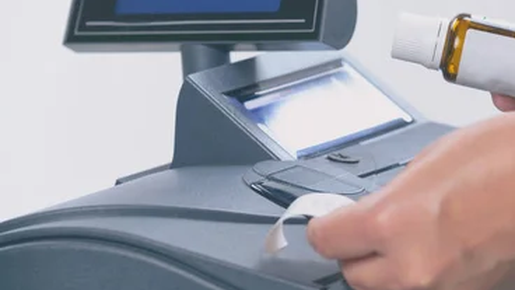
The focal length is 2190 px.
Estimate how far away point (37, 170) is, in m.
1.64
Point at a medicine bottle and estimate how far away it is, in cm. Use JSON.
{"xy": [487, 55], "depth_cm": 120.4}
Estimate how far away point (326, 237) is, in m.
1.03
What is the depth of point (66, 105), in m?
1.74
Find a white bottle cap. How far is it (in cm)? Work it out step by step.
Location: (419, 39)
Endpoints: (393, 35), (442, 42)
Span in pixels = √((442 - 393)² + (42 - 35)²) = 49 px
Real span ≈ 2.7 cm
Depth = focal length × real span / span in pixels = 2190 × 2.7 / 49 = 120.7 cm
